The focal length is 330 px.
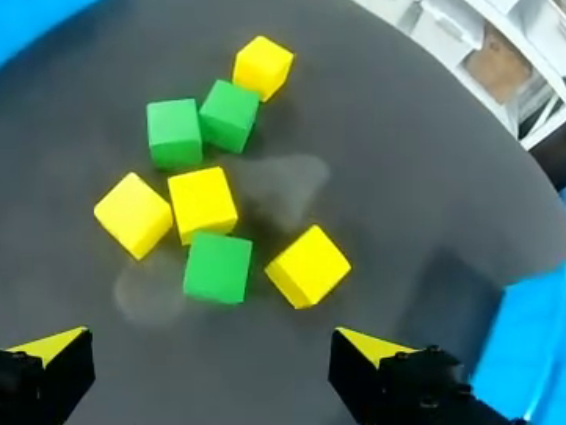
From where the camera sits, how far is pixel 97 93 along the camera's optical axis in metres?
0.202

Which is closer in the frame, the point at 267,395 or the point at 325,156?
the point at 267,395

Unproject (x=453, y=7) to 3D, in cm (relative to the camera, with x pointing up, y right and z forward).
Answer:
(86.4, 77.8, 108.5)

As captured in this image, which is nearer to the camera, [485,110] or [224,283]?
[224,283]

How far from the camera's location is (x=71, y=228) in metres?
0.167

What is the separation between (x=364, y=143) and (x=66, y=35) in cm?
26.8

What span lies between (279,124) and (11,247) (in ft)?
0.644

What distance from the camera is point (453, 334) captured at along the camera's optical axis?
0.665 ft

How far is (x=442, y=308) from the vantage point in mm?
207

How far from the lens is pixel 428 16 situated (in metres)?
1.112

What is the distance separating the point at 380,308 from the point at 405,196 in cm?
8.2

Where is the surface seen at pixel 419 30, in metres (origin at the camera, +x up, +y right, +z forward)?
(0.773, 0.623, 1.196)

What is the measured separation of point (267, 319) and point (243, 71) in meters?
0.162

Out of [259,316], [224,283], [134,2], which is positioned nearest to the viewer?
[224,283]

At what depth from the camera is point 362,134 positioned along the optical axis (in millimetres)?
241

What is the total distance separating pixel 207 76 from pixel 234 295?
16.4 centimetres

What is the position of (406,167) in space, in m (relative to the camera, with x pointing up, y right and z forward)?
(0.034, 0.096, 0.240)

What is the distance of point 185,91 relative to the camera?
219mm

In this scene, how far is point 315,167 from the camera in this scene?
0.719 feet

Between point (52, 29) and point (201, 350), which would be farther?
point (52, 29)

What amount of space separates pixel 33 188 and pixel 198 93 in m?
0.132

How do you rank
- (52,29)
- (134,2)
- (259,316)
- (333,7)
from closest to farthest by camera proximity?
(259,316) → (52,29) → (134,2) → (333,7)

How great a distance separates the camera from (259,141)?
0.216 meters
